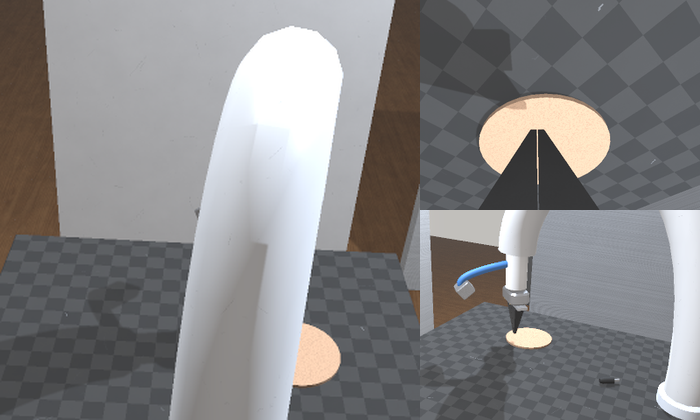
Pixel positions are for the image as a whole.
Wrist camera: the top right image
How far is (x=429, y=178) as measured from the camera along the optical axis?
18.2cm

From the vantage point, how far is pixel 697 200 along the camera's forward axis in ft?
1.730

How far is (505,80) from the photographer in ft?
0.416

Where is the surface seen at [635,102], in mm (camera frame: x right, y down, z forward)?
(48, -2, 146)

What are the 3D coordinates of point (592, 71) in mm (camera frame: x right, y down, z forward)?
(18, -20, 128)

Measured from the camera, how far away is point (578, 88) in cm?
13.5

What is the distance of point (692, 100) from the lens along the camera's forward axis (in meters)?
0.150

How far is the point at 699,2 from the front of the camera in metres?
0.111

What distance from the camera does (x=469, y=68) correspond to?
0.119 m

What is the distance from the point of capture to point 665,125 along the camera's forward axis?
0.163 metres
